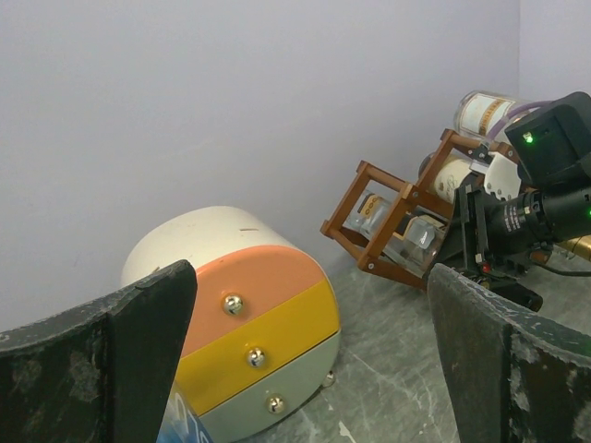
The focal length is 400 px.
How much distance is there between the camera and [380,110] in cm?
69.1

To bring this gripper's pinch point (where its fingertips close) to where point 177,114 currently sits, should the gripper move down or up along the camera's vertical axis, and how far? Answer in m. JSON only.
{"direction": "up", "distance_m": 0.167}

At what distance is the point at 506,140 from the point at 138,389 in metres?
0.571

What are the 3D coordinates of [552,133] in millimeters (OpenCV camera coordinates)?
(213, -73, 313)

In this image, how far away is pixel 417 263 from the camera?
48.8 cm

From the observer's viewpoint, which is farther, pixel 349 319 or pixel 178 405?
pixel 349 319

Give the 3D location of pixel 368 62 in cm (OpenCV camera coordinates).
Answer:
(12.2, -26.3, 65.1)

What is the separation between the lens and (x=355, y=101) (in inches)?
26.25

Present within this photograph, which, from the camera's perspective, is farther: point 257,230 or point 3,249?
point 3,249

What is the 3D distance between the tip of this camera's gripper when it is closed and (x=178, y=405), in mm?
196

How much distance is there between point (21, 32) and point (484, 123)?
1.993ft

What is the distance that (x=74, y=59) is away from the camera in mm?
503

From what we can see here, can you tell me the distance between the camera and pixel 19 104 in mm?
498

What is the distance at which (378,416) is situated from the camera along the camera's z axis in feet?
1.572

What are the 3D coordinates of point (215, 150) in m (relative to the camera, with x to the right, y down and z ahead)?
(-0.118, -0.105, 0.606)

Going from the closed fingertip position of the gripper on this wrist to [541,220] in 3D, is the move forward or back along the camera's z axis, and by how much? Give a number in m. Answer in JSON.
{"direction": "forward", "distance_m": 0.211}

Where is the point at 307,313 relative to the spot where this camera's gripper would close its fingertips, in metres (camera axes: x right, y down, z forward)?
(0.008, 0.088, 0.311)

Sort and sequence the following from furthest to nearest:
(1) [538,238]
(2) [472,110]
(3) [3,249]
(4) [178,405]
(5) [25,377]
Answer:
1. (2) [472,110]
2. (3) [3,249]
3. (1) [538,238]
4. (4) [178,405]
5. (5) [25,377]

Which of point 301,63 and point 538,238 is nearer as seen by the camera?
point 538,238

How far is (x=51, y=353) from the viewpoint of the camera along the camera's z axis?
0.243 feet

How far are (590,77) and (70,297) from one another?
36.30 inches

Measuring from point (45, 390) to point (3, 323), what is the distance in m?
0.617

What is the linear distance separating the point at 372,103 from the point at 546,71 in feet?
1.205

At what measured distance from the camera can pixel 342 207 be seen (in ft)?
1.905

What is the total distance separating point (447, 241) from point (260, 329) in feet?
0.760

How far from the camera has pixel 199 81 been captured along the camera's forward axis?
56.6 centimetres

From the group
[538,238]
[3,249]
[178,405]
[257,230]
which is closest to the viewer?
[178,405]
